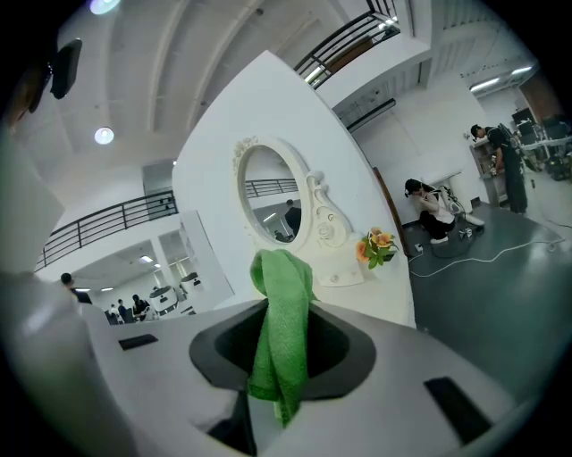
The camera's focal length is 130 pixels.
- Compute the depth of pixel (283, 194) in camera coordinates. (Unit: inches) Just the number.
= 26.3
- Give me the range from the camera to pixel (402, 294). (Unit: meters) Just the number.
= 0.241
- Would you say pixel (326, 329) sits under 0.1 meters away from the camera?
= yes
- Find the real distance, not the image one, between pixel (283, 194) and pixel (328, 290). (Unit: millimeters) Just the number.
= 487
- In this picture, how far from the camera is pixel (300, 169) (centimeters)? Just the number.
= 50.9
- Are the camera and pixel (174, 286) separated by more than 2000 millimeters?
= yes
